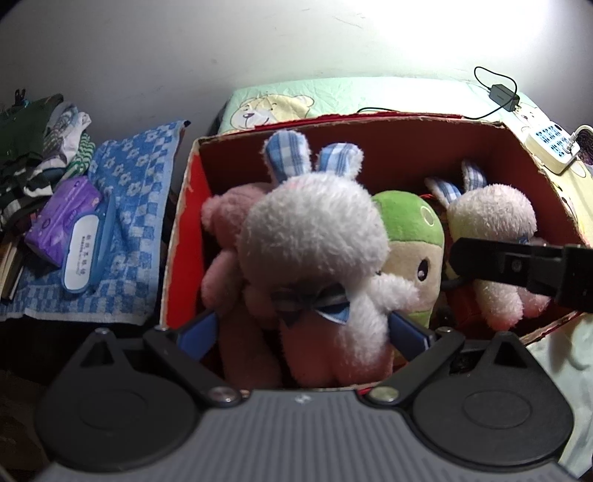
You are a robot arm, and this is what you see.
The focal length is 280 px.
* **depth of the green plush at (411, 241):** 6.3 inches.
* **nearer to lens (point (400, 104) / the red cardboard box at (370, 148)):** The red cardboard box at (370, 148).
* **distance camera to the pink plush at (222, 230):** 7.2 inches.
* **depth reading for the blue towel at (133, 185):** 15.6 inches.
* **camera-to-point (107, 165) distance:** 17.7 inches.
